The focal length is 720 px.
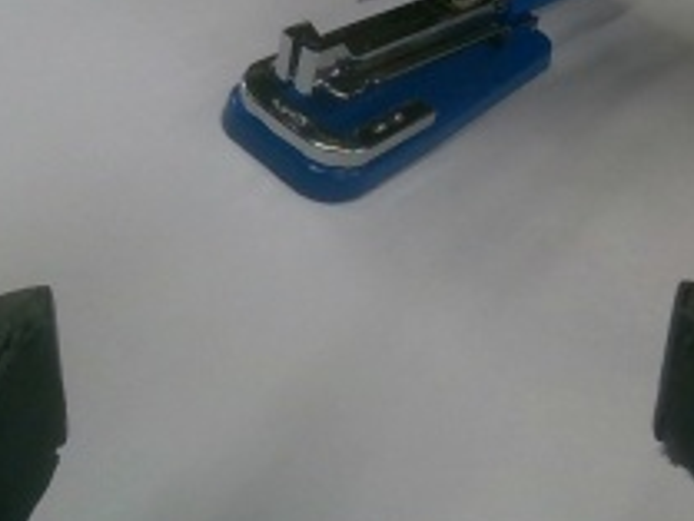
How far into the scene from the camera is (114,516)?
0.486 ft

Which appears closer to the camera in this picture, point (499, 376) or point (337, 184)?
point (499, 376)

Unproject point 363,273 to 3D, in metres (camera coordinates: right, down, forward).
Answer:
(0.004, 0.004, 0.207)

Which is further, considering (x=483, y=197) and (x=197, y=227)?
(x=483, y=197)

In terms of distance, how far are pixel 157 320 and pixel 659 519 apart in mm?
130

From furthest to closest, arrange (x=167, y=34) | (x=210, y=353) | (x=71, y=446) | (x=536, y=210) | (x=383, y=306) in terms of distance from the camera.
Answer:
(x=167, y=34) → (x=536, y=210) → (x=383, y=306) → (x=210, y=353) → (x=71, y=446)

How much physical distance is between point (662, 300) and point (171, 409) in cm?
14.7

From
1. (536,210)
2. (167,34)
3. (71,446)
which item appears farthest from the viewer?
(167,34)

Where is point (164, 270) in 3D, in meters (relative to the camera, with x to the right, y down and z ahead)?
(-0.050, 0.003, 0.195)

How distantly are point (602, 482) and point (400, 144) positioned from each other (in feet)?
0.377

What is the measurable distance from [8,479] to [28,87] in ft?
0.632

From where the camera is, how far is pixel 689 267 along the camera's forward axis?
0.233 m

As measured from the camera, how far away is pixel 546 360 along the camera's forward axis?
0.198 metres

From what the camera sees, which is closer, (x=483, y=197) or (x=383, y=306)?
(x=383, y=306)

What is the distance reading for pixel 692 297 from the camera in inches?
3.56

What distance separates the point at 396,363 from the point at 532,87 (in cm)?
14.7

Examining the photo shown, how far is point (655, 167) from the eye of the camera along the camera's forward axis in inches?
10.48

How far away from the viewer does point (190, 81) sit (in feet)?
0.829

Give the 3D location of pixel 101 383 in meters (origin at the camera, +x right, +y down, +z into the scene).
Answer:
(-0.059, 0.029, 0.168)

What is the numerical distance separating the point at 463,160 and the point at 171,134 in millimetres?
98

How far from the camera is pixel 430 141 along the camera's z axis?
24.2 cm

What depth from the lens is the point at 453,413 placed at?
0.181 metres

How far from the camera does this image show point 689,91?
305mm
